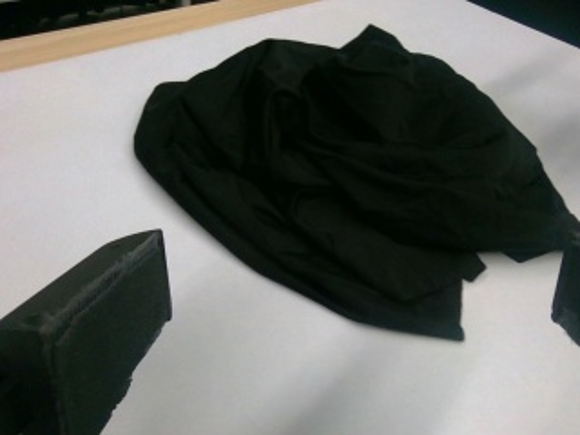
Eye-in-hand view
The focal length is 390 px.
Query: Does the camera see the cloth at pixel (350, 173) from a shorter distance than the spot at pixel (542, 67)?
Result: Yes.
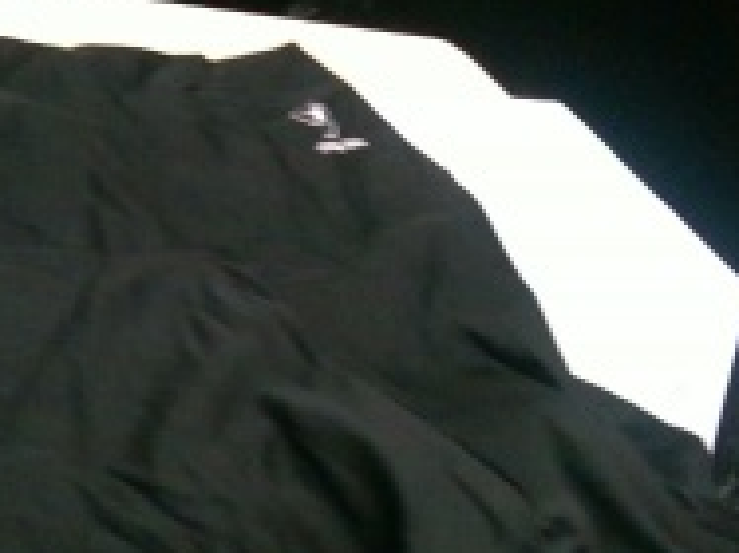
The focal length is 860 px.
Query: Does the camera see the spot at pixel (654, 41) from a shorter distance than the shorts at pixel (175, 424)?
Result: No.
